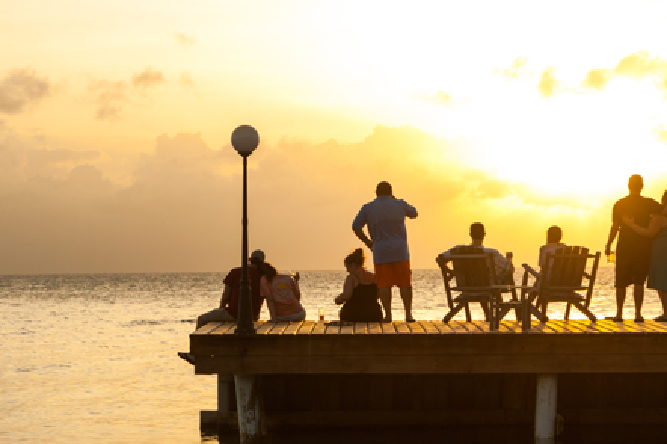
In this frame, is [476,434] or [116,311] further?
[116,311]

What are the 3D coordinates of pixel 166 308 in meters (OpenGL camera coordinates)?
(-11.03, -5.74, -70.80)

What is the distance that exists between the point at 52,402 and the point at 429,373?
9.66 metres

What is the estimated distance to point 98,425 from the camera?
56.7ft

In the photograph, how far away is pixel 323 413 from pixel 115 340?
85.1 ft

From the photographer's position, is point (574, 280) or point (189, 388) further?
point (189, 388)

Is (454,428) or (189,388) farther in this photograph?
(189,388)

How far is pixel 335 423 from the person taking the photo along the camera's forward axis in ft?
47.7

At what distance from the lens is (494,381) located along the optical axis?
14724 mm

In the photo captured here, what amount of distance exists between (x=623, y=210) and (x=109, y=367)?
1698 centimetres

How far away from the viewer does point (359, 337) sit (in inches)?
506

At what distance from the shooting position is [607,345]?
1288cm

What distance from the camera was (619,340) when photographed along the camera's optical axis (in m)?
12.8

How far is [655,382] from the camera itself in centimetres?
1479

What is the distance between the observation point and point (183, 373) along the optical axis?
25.9 m

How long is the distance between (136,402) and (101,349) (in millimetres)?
14989

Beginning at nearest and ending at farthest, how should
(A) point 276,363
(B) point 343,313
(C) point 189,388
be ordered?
(A) point 276,363 → (B) point 343,313 → (C) point 189,388

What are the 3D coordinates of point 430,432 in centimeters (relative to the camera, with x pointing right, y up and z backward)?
(135, -292, -1480)

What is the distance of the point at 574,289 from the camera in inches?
566

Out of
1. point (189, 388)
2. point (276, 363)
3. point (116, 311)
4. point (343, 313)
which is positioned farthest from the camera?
point (116, 311)

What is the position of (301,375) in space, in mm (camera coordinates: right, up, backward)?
(-444, -2095, -14621)

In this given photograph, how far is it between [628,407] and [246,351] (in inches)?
218

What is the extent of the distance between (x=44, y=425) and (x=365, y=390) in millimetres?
5907
